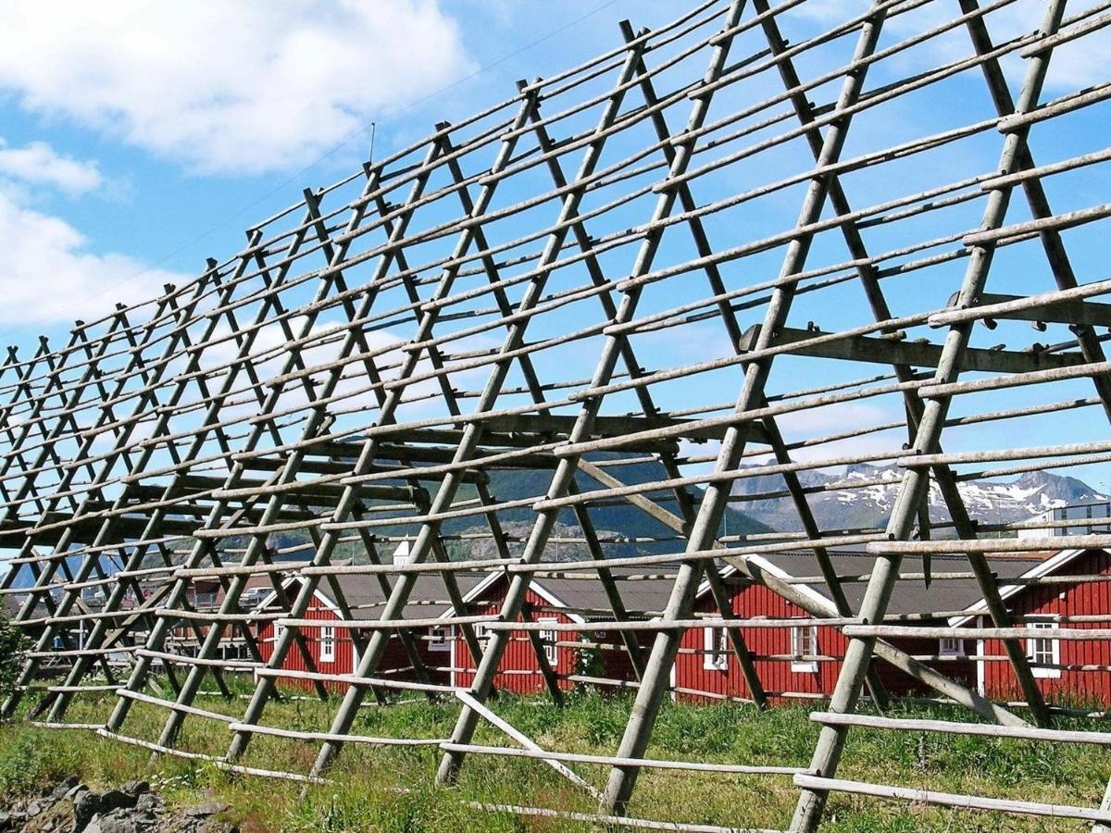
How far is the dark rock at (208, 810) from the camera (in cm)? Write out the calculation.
Endpoints: (188, 815), (224, 804)
Actual span ≈ 27.7 cm
Apparent span = √((224 − 188)² + (815 − 804)²) = 38 px
Focal length ≈ 1280 px
Distance from the camera = focal length × actual span / apparent span = 1280 × 27.7 / 38 = 933.1 cm
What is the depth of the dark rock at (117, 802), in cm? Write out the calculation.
Endpoints: (95, 809), (136, 797)
Actual span ≈ 34.1 cm
Apparent span = √((136 − 95)² + (809 − 797)²) = 43 px
Distance from the camera = focal length × actual span / apparent span = 1280 × 34.1 / 43 = 1015.1 cm
